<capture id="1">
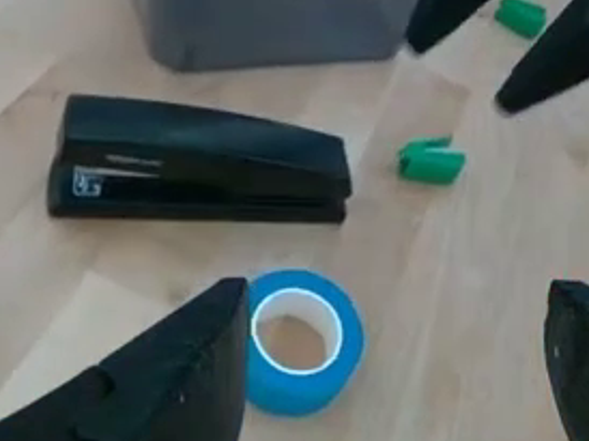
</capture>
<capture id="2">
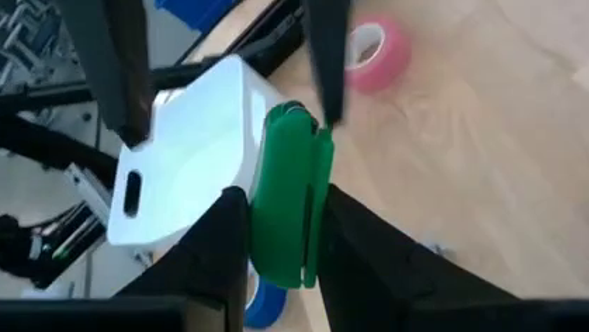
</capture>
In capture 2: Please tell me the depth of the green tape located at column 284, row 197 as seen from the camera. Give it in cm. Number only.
9.6

